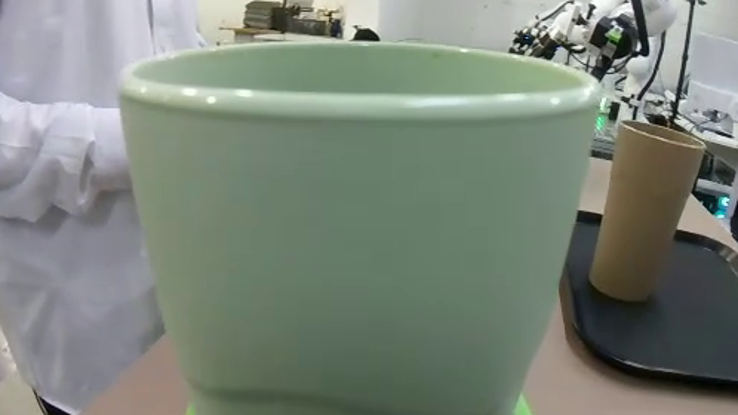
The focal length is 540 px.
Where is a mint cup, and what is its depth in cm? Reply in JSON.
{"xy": [362, 294], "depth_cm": 6.3}
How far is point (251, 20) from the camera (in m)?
4.504
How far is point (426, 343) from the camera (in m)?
0.068
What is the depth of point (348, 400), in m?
0.072
